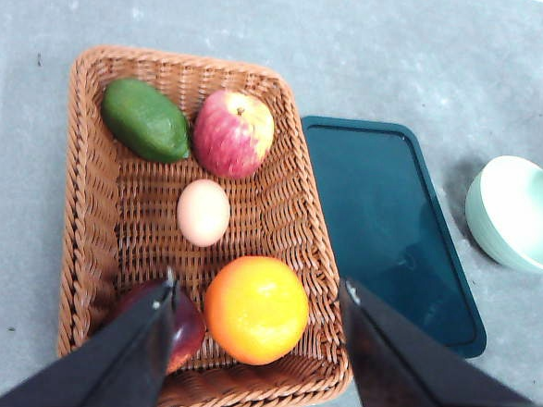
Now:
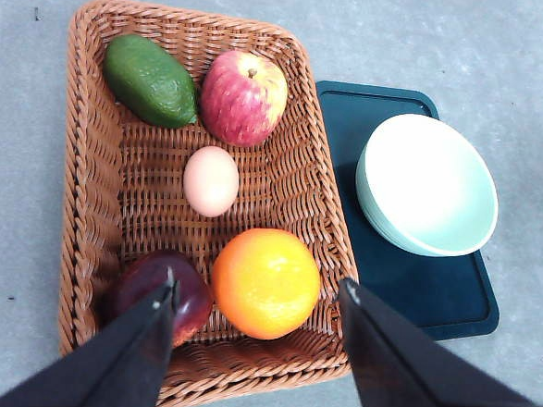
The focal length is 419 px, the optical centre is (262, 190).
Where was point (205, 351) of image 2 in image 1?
[198, 378]
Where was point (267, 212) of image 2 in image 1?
[258, 241]
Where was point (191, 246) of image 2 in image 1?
[184, 275]
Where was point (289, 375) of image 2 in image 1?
[279, 398]
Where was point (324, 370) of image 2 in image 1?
[313, 393]
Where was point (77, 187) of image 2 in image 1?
[76, 220]
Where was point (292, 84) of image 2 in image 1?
[279, 120]
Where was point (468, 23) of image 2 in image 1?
[446, 59]
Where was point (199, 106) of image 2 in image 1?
[191, 142]
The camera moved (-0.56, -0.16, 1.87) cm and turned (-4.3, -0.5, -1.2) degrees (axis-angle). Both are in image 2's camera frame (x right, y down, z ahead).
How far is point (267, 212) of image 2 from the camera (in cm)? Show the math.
Same point in image 1: (258, 241)
Lens distortion: small
With the camera's turn undone = (258, 241) rotated by (4.3, 0.5, 1.2) degrees = (261, 209)
Shift in x = 261 - 267 = -6 px, too small to triangulate
Depth ≈ 36.9 cm
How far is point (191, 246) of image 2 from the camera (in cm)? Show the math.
Same point in image 1: (184, 275)
Lens distortion: small
With the camera's turn undone = (184, 275) rotated by (4.3, 0.5, 1.2) degrees = (187, 241)
Shift in y = 241 - 246 = -5 px, too small to triangulate
Depth ≈ 33.6 cm
